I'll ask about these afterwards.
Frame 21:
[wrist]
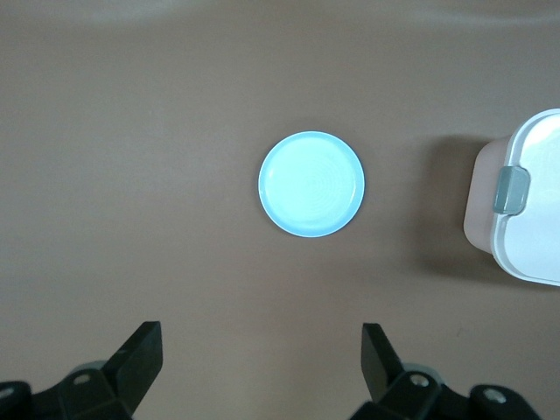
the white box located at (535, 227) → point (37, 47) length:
86.3 centimeters
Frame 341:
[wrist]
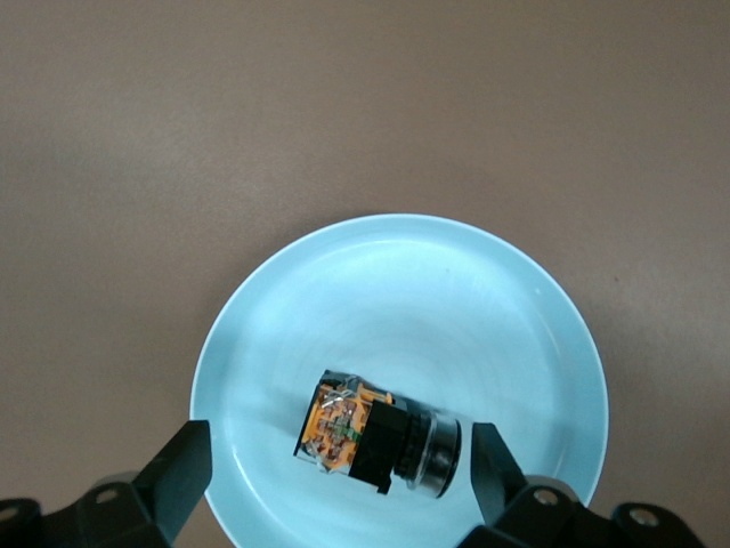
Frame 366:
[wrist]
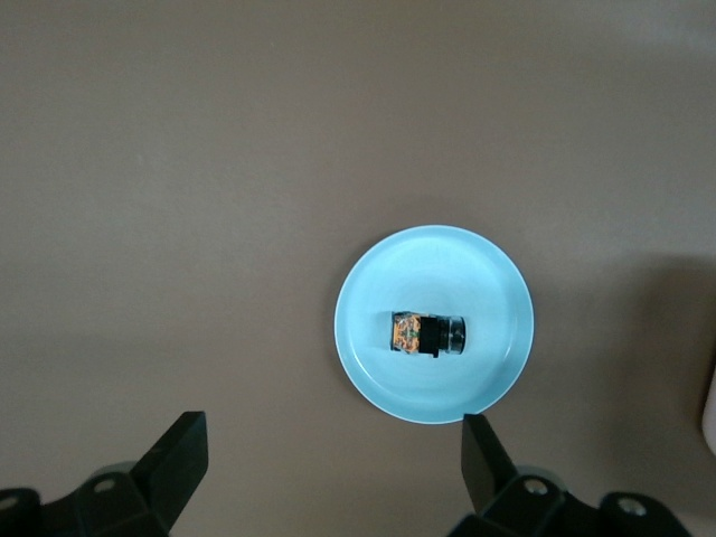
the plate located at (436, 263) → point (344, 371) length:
13.8 centimeters
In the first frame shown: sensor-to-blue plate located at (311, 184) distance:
61.0 centimeters
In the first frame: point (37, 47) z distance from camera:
60.7 centimeters
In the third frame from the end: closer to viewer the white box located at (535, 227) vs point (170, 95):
the white box located at (535, 227)
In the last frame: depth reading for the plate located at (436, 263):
41.3 centimeters
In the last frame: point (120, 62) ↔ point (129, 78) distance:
1.7 centimeters
